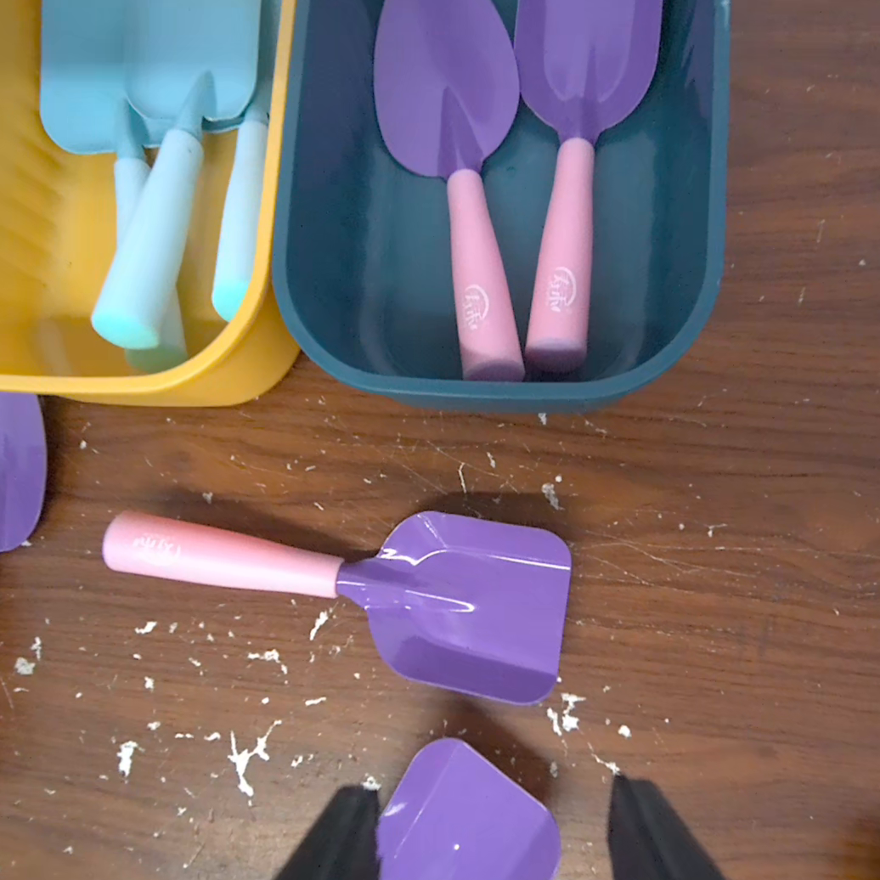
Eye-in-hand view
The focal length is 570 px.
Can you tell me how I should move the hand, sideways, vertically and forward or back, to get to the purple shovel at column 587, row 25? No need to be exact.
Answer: To bring the fingertips to the purple shovel at column 587, row 25, the gripper must move 54 mm to the right, 152 mm up and 274 mm forward.
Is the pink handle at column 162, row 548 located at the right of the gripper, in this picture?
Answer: no
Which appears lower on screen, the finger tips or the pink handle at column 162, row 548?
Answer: The finger tips are lower in the camera image.
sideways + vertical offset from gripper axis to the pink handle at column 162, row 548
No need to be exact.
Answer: To center the pink handle at column 162, row 548 on the tool axis, the gripper moves 138 mm to the left and 47 mm down.
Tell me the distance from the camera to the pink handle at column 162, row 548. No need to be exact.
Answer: The pink handle at column 162, row 548 lies at roughly 256 mm from the camera.
